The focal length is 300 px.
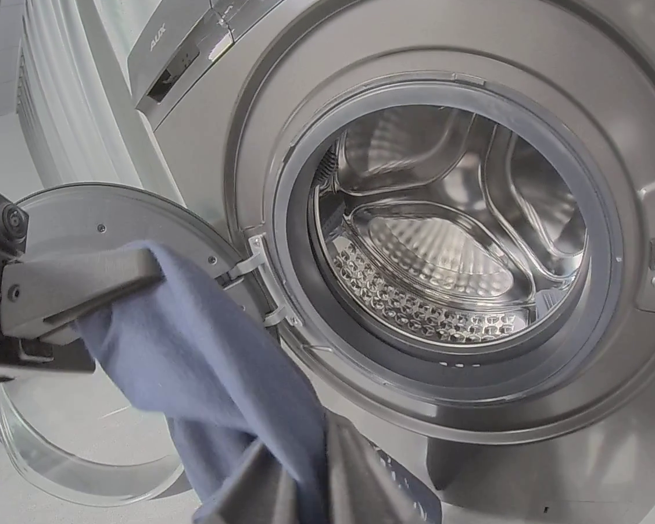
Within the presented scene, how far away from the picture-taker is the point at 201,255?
320 mm

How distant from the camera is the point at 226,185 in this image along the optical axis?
335mm

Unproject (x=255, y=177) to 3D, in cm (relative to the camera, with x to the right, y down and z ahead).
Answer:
(-7.8, -9.2, 31.5)

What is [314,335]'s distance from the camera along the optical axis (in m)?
0.392

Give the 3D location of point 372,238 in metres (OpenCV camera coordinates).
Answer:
(0.095, -0.048, 0.626)

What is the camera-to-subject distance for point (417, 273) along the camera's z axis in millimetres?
569

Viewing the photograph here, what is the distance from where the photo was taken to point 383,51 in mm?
187

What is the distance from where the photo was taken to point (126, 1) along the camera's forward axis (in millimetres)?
851

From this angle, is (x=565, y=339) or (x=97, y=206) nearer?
(x=565, y=339)

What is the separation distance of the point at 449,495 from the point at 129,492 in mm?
476

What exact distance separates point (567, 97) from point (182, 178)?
1.370 ft

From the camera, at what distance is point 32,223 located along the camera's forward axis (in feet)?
0.785

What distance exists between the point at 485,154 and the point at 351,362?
0.361 meters

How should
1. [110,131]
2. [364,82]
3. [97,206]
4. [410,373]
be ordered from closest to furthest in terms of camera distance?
[364,82]
[97,206]
[410,373]
[110,131]

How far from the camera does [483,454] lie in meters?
0.318

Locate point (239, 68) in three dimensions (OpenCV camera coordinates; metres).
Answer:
(-0.079, -0.179, 0.242)

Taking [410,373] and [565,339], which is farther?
[410,373]

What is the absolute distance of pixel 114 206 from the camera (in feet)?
0.907

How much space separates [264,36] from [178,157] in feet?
0.689

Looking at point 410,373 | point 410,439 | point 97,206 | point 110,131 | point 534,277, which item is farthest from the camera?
point 110,131

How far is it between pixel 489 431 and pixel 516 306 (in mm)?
288

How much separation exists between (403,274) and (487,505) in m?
0.430

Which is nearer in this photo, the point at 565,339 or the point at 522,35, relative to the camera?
the point at 522,35
